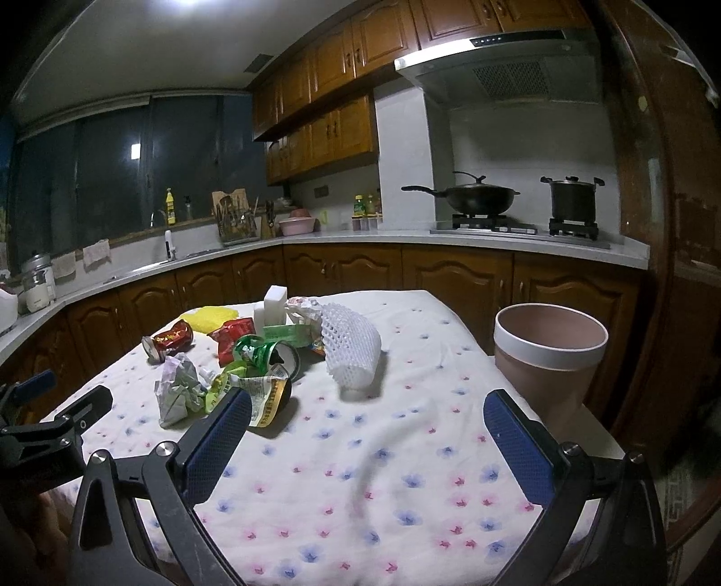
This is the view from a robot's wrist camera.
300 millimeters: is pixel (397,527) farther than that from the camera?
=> Nope.
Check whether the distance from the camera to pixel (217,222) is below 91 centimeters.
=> Nope.
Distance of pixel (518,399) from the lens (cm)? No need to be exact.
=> The depth is 26 centimeters.
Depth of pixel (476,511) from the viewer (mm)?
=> Around 145 millimeters.
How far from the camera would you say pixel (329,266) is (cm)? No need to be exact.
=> Close to 144 centimeters.
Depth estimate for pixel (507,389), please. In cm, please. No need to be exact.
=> 28 centimeters, roughly.
